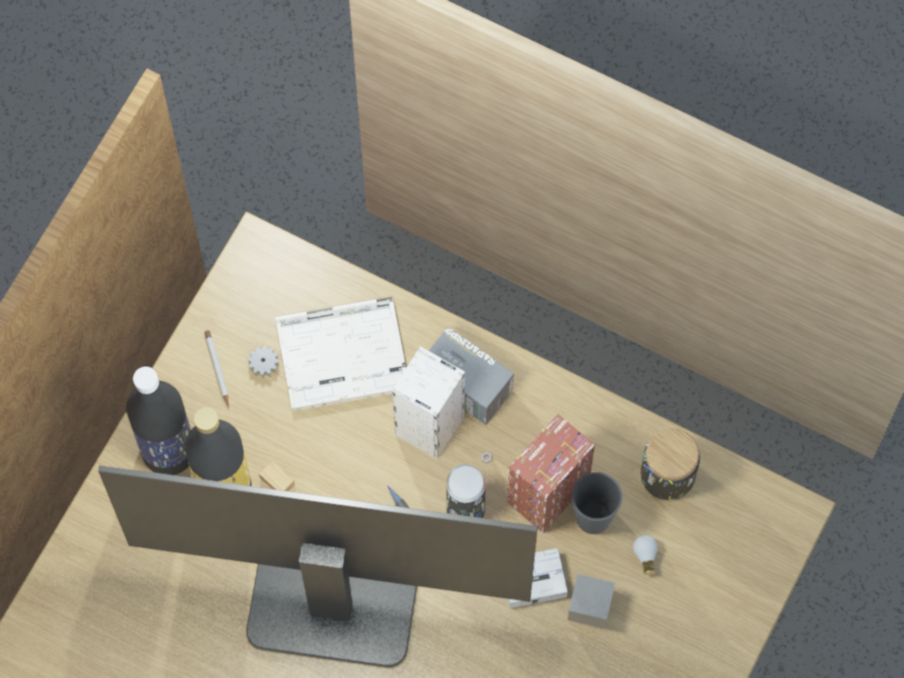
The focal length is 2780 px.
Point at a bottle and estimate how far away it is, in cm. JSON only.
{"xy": [216, 450], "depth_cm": 361.8}
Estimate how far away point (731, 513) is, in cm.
382.2
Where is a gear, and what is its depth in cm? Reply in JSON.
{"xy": [263, 362], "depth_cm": 388.0}
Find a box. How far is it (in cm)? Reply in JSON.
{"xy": [549, 472], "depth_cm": 366.5}
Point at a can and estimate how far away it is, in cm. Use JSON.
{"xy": [466, 492], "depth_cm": 369.3}
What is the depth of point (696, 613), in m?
3.773
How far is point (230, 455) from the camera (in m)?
3.639
